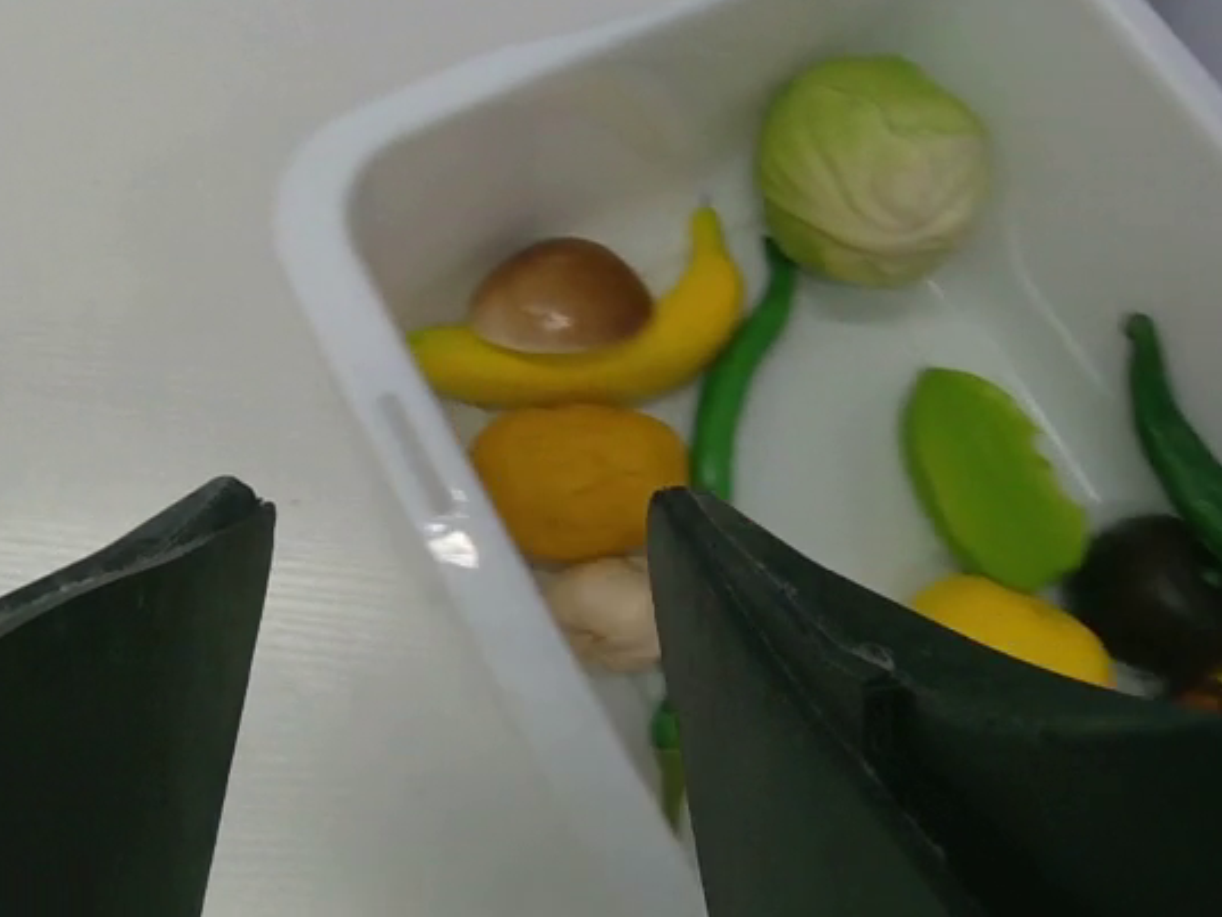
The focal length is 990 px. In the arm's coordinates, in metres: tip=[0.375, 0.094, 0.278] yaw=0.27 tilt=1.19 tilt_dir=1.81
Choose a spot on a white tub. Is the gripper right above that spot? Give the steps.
White tub: pixel (568, 138)
Where the gripper would land: (411, 617)
Error right in the picture ≈ 0.052 m
Error up in the picture ≈ 0.167 m
Picture right, in the arm's axes = (cos(yaw), sin(yaw)) = (cos(0.27), sin(0.27)) = (0.964, 0.267)
Picture up, in the arm's axes = (-sin(yaw), cos(yaw)) = (-0.267, 0.964)
Move = error right * picture right + error up * picture up = 0.052 * (0.964, 0.267) + 0.167 * (-0.267, 0.964) = (0.006, 0.175) m
Target = tip + move = (0.375, 0.094) + (0.006, 0.175) = (0.381, 0.269) m
Distance to move = sqrt(0.006^2 + 0.175^2) = 0.175 m
Lined up (within 0.02 m)? 0.175 >= 0.02, so no
